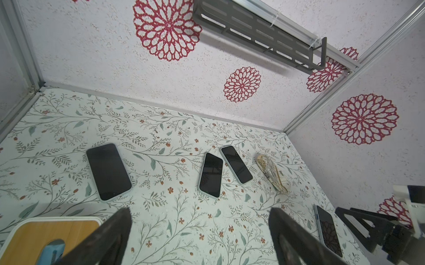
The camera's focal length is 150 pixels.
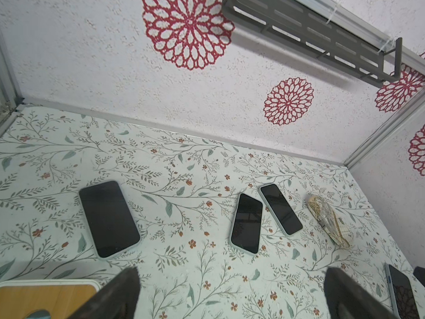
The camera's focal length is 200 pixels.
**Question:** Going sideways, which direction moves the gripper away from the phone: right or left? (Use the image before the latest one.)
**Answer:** right

